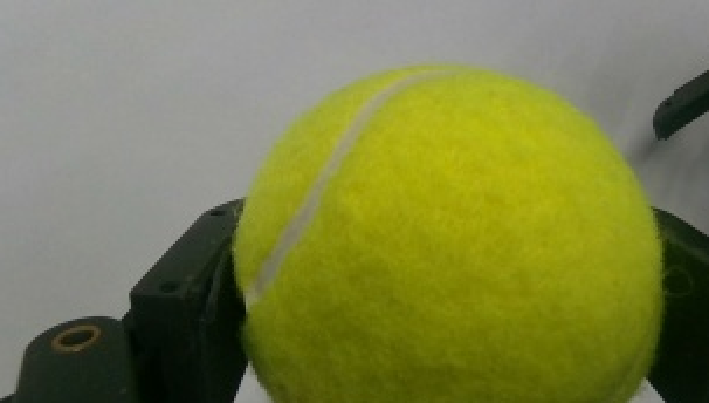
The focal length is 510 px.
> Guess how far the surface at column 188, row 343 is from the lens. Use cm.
7.1
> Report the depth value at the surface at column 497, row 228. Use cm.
6.2
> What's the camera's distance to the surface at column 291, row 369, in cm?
6.8
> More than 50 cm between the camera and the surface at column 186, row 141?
no
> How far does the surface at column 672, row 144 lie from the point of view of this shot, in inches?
11.6
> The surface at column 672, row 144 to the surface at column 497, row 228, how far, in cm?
29.3
